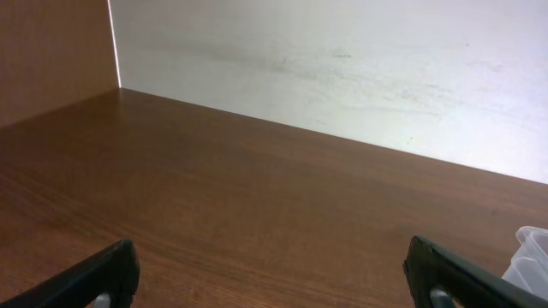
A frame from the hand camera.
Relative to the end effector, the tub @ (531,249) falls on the right.
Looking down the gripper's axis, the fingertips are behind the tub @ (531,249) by 0.108 m.
